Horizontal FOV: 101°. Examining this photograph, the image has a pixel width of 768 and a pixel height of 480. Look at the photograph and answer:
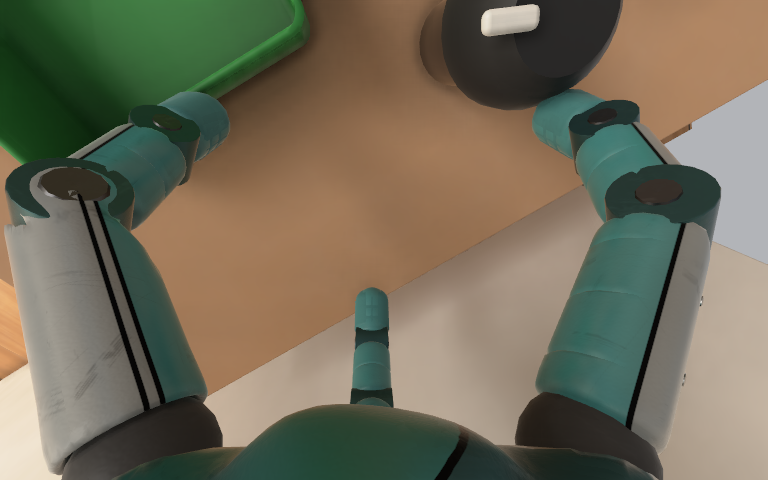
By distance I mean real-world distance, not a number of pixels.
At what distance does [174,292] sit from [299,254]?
0.276 feet

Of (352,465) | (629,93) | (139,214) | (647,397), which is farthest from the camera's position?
(629,93)

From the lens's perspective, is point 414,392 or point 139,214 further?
point 414,392

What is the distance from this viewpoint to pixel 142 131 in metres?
0.082

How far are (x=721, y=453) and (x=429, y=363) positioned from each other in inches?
6.66

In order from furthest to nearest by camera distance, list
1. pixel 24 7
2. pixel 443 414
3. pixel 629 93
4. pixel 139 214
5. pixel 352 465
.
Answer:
pixel 443 414
pixel 629 93
pixel 24 7
pixel 139 214
pixel 352 465

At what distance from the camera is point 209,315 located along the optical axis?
8.60 inches

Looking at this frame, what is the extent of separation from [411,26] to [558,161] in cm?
12.3

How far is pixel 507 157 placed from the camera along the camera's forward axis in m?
0.200

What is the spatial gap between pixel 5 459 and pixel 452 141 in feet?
3.024

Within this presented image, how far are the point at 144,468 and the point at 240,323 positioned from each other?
0.201 metres

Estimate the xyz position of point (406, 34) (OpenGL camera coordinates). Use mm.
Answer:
(11, 104, -162)

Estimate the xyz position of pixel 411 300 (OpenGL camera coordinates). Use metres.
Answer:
(0.029, -0.065, -0.341)

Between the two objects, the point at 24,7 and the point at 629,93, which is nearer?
the point at 24,7

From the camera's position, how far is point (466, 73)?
0.108m

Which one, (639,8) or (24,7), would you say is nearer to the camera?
(24,7)

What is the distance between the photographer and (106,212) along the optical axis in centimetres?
6.2

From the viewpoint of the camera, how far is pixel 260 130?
0.172 metres

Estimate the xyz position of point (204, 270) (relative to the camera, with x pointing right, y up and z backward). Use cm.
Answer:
(-11.4, -1.9, -20.3)

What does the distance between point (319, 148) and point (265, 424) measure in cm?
27.7

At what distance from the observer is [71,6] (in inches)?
5.32

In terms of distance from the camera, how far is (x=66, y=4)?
0.442 feet

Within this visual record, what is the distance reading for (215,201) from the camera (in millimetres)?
185
